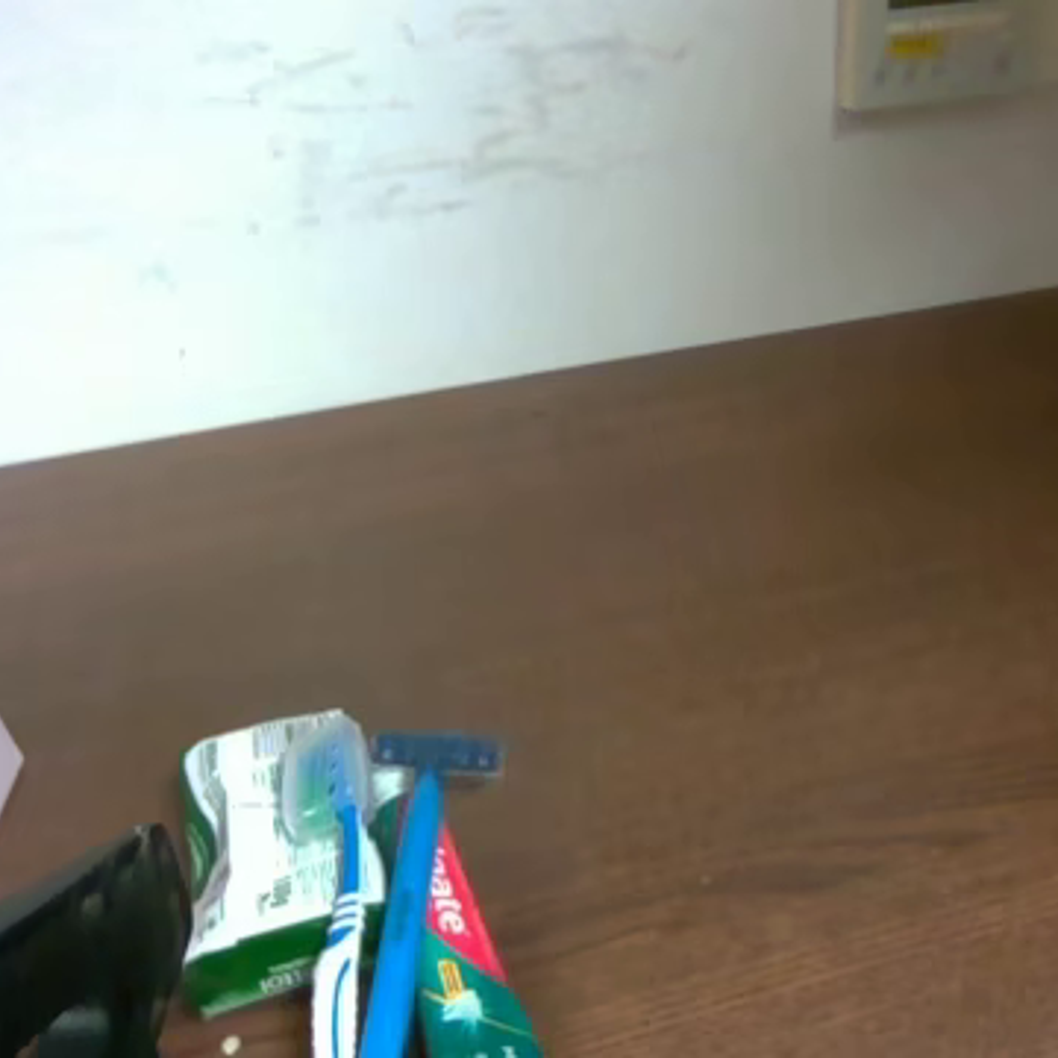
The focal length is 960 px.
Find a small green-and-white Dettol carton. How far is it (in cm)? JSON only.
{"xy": [260, 871], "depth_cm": 26.9}
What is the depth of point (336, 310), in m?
0.574
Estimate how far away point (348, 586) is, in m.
0.439
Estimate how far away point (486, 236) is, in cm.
57.6
